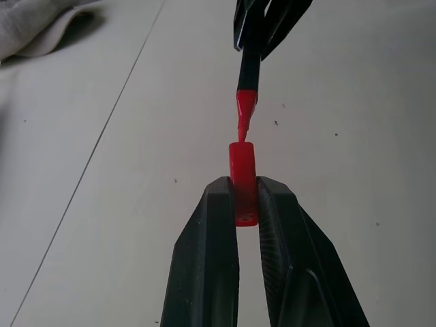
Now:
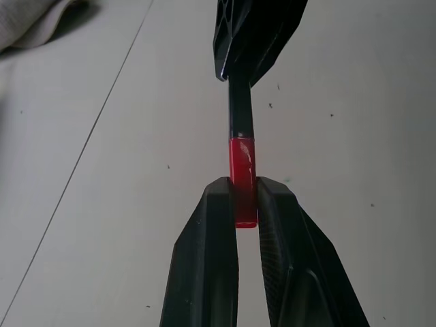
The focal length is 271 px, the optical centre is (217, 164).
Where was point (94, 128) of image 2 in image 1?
[101, 136]
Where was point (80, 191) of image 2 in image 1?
[88, 197]
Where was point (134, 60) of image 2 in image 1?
[140, 71]
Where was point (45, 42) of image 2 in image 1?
[51, 51]
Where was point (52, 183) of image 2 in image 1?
[59, 190]
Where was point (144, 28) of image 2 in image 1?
[149, 41]
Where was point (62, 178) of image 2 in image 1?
[69, 185]
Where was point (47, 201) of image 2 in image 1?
[54, 208]
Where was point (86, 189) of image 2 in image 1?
[94, 195]
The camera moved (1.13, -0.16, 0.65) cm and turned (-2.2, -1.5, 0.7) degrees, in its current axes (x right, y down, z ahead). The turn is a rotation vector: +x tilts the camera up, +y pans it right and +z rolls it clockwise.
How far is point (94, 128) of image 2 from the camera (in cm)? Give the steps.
Same point in image 1: (101, 136)
Lens distortion: small
Corrected for the turn = (101, 136) rotated by (2.2, 1.5, -0.7) degrees = (108, 127)
Parallax in x = 108 − 94 = 14 px
Pixels from centre = 108 − 217 = -109 px
Depth = (focal length × move right − pixels from centre × move ahead) ÷ parallax = (271 × 1.13 − (-109) × 0.65) ÷ 14 = (306.23 − (-70.85)) ÷ 14 = 377.08 ÷ 14 = 26.9 cm
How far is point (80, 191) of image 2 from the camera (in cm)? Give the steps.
Same point in image 1: (88, 197)
Lens distortion: small
Corrected for the turn = (88, 197) rotated by (2.2, 1.5, -0.7) degrees = (97, 188)
Parallax in x = 97 − 80 = 17 px
Pixels from centre = 97 − 217 = -120 px
Depth = (focal length × move right − pixels from centre × move ahead) ÷ parallax = (271 × 1.13 − (-120) × 0.65) ÷ 17 = (306.23 − (-78)) ÷ 17 = 384.23 ÷ 17 = 22.6 cm
